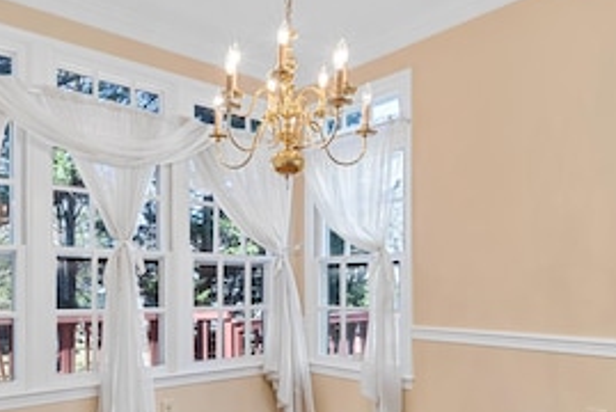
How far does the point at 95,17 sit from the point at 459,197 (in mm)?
2493

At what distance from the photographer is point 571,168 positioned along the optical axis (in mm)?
3135

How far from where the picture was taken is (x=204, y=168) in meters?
3.89

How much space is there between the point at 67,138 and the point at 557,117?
2691 millimetres

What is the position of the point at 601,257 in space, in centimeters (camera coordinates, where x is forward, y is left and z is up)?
(298, -145, -29)

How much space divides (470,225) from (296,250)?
1422 mm

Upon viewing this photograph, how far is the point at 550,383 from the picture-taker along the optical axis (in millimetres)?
3061

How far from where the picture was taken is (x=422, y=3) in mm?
3696

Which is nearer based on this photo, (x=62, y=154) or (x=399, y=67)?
(x=62, y=154)

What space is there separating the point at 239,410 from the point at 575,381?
7.23 feet

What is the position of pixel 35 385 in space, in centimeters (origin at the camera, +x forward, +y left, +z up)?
(292, 157, -103)

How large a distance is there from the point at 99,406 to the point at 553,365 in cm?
261

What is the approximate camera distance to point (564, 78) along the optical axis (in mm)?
3222

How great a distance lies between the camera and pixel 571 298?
120 inches

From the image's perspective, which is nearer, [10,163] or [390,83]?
[10,163]

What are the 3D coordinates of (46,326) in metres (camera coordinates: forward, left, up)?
(3.01, 1.53, -0.70)

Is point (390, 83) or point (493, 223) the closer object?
point (493, 223)

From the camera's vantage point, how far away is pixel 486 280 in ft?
11.1

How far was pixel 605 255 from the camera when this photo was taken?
2967 mm

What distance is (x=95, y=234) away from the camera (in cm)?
332

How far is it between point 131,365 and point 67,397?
0.42 meters
